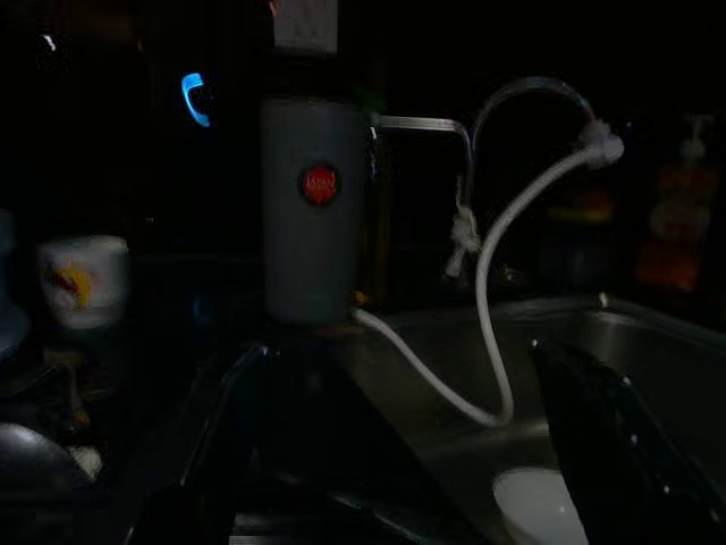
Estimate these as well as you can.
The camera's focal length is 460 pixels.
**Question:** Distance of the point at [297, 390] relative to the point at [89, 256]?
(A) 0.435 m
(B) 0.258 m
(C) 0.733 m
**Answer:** (B) 0.258 m

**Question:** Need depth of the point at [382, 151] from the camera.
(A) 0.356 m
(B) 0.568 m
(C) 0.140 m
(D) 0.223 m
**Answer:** (B) 0.568 m

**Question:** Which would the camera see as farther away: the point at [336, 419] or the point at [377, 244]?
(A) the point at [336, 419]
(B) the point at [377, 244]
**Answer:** (B) the point at [377, 244]

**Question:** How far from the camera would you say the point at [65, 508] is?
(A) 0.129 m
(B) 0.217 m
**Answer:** (B) 0.217 m

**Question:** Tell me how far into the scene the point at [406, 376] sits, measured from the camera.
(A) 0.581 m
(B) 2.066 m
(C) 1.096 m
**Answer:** (A) 0.581 m

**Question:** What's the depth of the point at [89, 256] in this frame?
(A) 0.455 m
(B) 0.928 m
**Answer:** (A) 0.455 m

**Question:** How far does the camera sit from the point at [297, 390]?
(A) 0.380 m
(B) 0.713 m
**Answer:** (A) 0.380 m

